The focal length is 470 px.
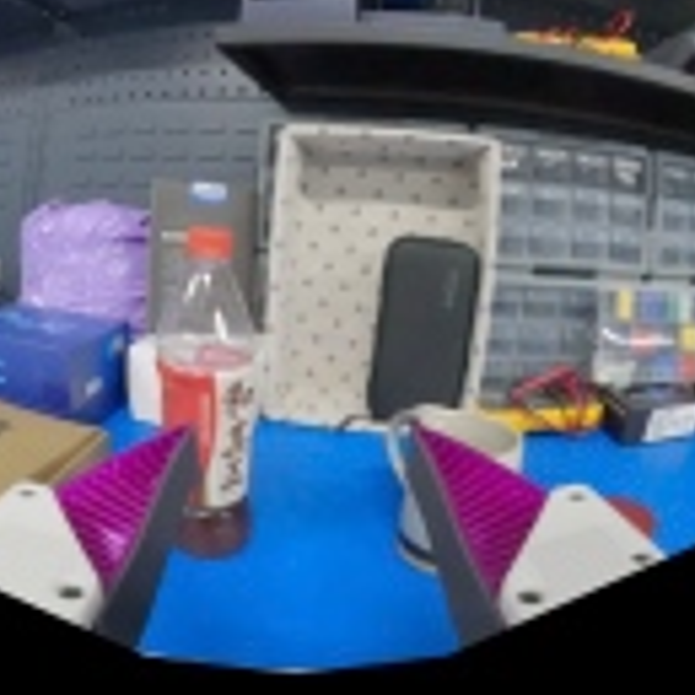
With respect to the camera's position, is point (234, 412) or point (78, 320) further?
point (78, 320)

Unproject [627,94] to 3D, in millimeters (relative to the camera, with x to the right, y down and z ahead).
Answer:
(388, -305, 475)

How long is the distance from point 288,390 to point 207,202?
26.7cm

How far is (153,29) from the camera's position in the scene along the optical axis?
0.698 meters

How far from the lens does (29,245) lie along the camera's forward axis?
0.572 meters

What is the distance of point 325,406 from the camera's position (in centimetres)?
59.4

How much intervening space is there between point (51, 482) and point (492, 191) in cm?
49.9

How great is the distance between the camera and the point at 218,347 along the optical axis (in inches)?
10.19

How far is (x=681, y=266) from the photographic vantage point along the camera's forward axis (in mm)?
566

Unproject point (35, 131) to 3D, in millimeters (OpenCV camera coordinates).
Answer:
(-680, -438, 777)

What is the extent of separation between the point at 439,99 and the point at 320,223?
1.058 feet

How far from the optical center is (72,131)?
76.9cm

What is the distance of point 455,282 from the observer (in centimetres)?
50.5

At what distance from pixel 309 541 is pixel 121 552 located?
0.276 metres

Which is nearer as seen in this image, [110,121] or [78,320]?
[78,320]

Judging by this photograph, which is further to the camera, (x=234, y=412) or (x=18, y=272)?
(x=18, y=272)

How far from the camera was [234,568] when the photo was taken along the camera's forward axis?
0.299 m

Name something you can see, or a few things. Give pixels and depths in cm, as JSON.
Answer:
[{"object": "blue tabletop", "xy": [315, 573], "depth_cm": 30.7}]
